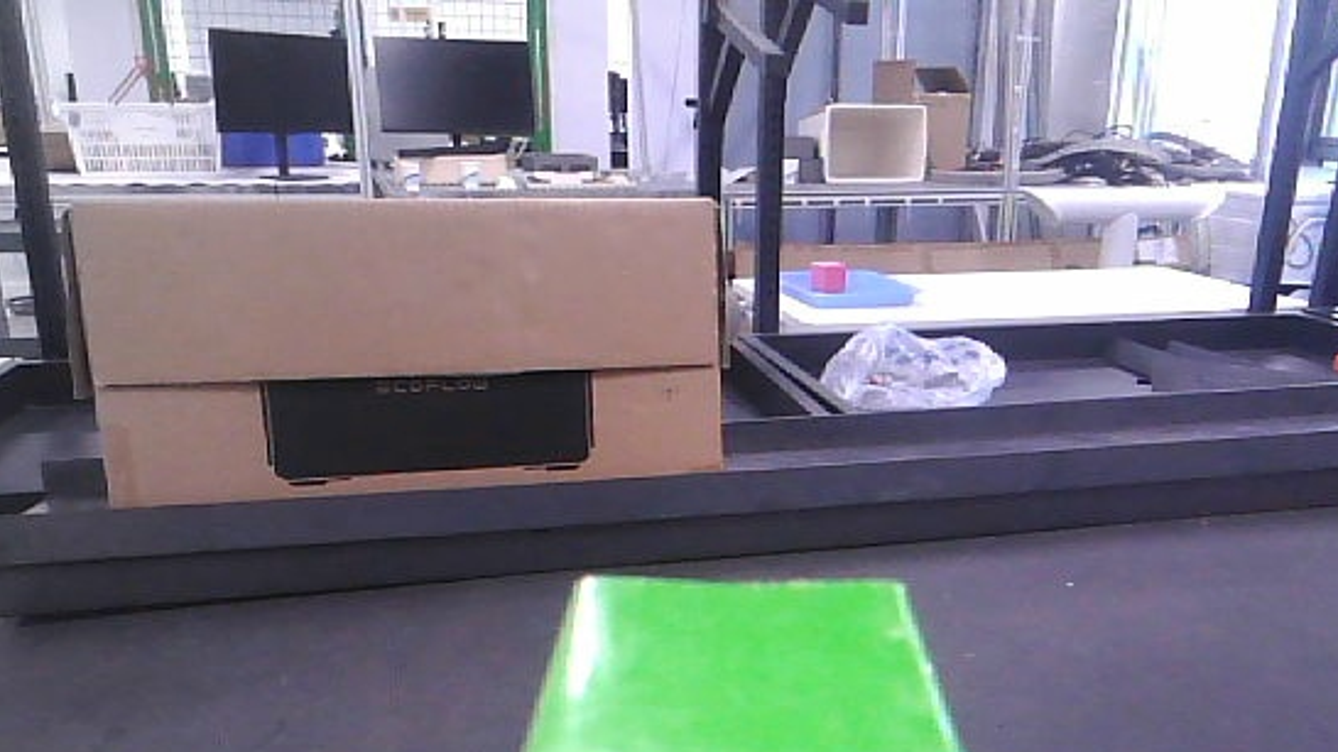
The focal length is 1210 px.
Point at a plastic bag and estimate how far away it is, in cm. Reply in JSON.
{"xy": [883, 368], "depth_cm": 174.5}
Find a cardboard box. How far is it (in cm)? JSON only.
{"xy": [280, 349], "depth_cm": 87.0}
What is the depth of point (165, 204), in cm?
83.0
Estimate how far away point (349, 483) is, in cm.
90.9
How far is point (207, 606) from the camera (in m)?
0.90
